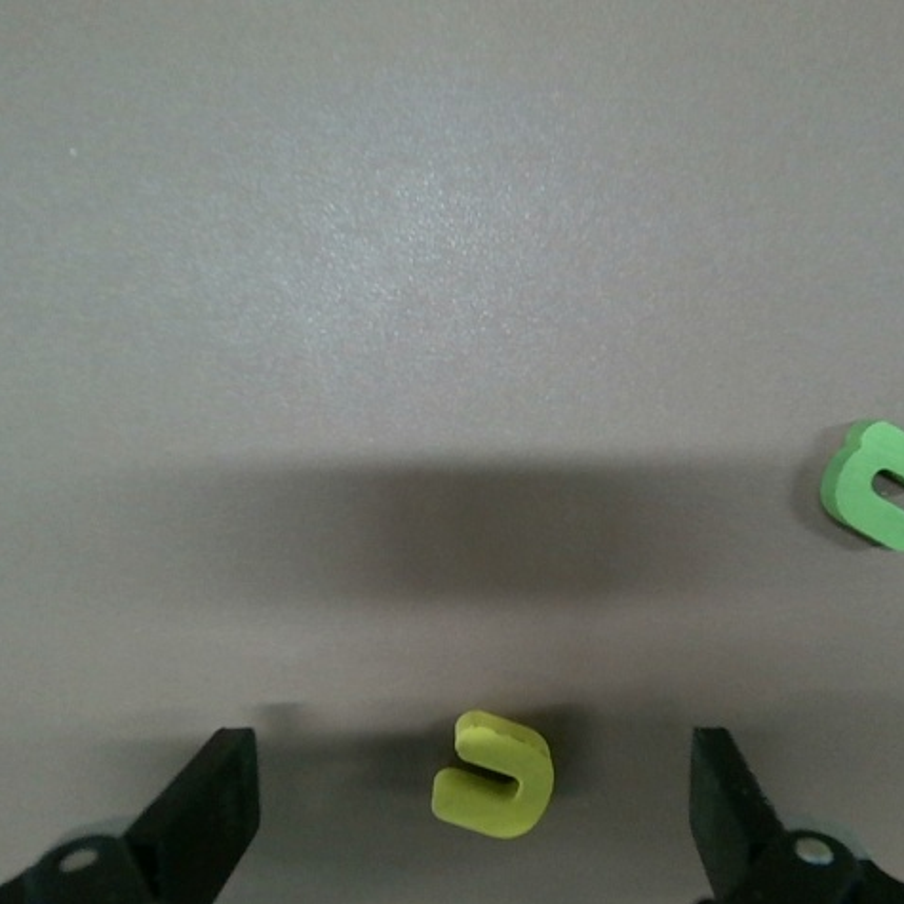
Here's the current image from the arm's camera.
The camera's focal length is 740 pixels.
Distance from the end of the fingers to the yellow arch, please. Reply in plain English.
About 0.8 cm from the yellow arch.

